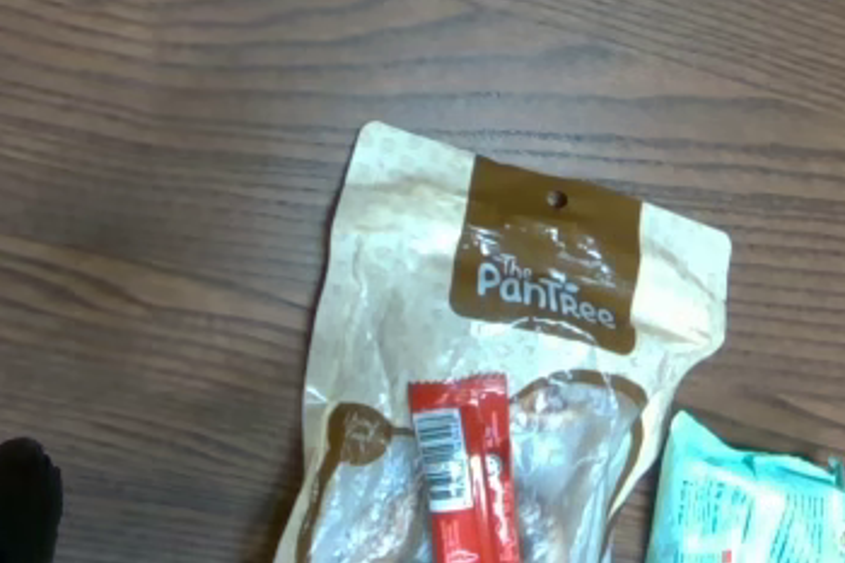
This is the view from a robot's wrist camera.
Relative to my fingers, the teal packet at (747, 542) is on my right.
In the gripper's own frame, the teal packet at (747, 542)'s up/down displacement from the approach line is 17 cm down.
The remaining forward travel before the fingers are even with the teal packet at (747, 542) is 13 cm.
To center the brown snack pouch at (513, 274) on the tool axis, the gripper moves 2 cm right and 7 cm down.
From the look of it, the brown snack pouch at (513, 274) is 27 cm from the camera.
